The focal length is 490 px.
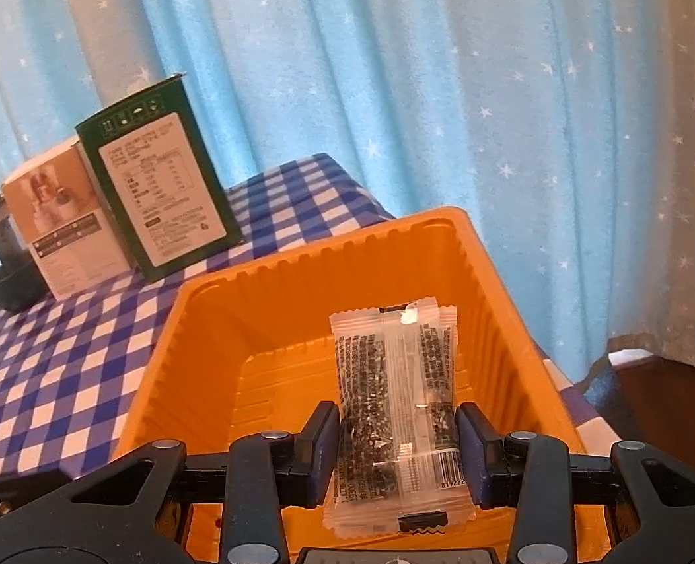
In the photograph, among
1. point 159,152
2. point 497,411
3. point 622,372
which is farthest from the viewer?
point 622,372

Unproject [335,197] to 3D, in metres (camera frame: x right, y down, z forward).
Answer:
(-0.015, -0.098, 0.575)

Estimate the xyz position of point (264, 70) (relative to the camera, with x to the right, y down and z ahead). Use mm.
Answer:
(-134, -328, 717)

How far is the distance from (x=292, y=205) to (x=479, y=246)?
0.352m

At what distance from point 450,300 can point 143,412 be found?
210 millimetres

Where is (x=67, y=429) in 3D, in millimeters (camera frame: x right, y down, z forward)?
(-242, 122, 362)

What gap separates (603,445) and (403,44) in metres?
0.687

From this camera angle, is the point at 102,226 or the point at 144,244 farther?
the point at 102,226

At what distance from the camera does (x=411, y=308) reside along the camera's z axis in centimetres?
15.7

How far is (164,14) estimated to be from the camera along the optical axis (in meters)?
0.706

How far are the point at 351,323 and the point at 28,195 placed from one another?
57.6 centimetres

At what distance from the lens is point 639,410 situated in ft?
3.312

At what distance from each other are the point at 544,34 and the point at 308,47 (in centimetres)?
37.2

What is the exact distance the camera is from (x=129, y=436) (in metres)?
0.234

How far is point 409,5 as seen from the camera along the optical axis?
678 millimetres

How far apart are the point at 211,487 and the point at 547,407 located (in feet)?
0.438

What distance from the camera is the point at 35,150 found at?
0.794m

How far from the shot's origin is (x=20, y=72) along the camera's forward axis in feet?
2.351

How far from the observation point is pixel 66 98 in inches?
31.11

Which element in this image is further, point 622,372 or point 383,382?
point 622,372

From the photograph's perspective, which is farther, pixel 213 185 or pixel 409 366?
pixel 213 185

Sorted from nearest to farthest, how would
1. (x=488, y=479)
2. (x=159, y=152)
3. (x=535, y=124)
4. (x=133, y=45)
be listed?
1. (x=488, y=479)
2. (x=159, y=152)
3. (x=133, y=45)
4. (x=535, y=124)

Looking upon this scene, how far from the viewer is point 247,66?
0.712 m
